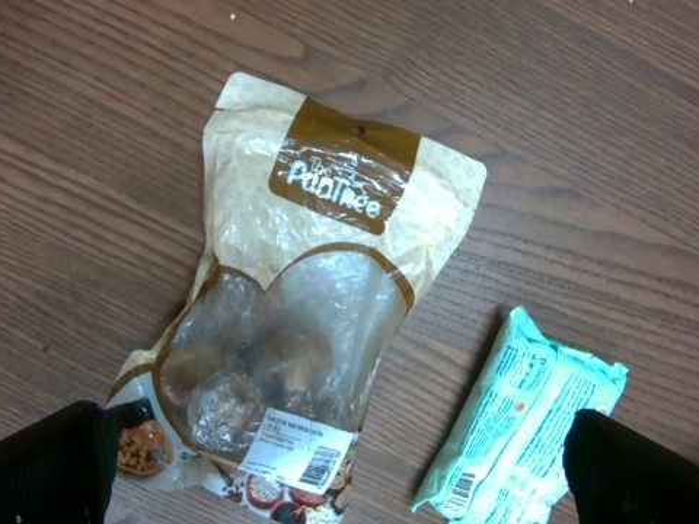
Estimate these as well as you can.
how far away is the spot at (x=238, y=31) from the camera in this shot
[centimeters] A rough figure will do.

About 27 centimeters.

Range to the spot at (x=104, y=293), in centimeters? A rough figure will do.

About 26 centimeters.

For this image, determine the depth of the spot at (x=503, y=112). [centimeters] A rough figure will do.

About 28 centimeters.

